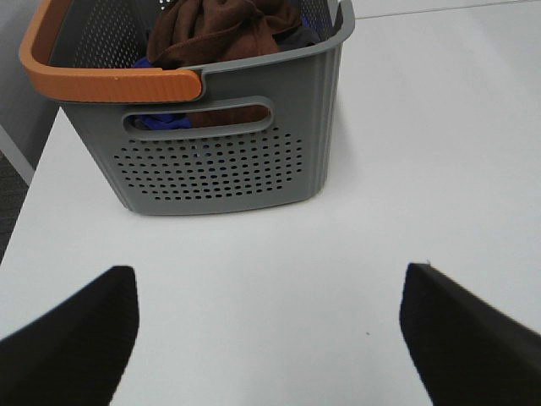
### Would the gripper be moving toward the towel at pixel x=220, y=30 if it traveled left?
yes

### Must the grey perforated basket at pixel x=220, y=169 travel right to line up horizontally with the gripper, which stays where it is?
yes

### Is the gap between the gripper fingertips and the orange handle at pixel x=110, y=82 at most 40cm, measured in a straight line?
yes

